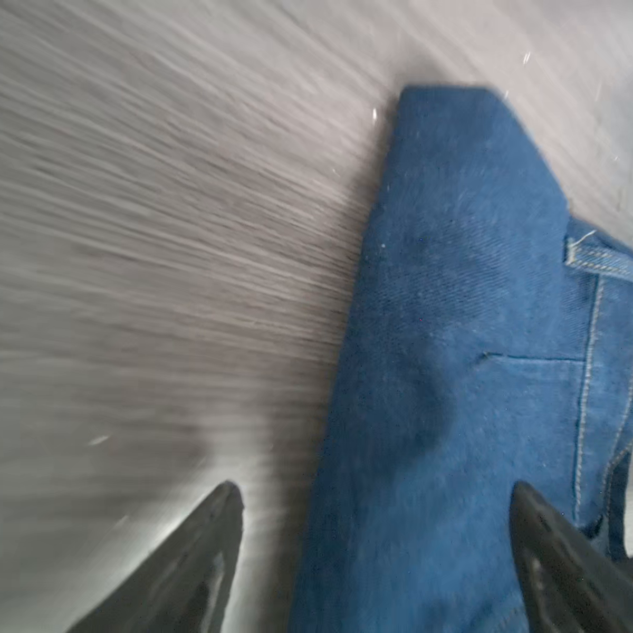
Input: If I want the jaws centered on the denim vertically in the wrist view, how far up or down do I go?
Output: About 2.1 cm up.
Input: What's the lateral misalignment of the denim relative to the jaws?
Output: Should be 5.8 cm to the right.
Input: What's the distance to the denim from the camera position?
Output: I'd say 13.4 cm.
